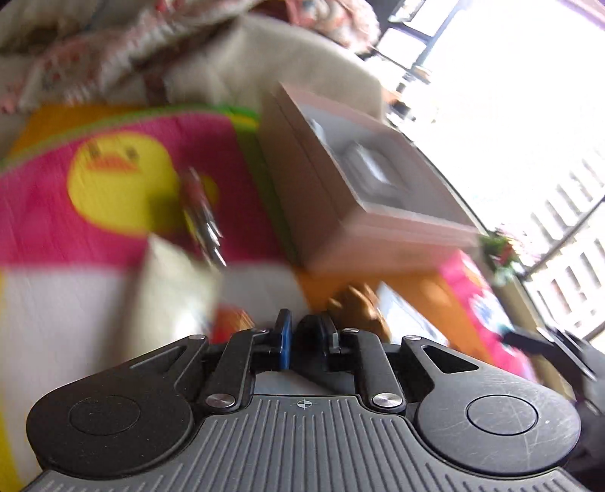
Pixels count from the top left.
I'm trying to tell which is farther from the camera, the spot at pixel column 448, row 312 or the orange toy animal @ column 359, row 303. spot at pixel column 448, row 312
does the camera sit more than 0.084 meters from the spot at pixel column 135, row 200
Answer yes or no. Yes.
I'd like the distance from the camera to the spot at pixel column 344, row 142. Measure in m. 0.359
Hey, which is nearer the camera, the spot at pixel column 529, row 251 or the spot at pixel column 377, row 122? spot at pixel column 377, row 122
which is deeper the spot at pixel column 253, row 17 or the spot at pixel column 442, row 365 spot at pixel column 253, row 17
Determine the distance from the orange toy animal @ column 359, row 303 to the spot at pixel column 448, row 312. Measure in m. 0.180
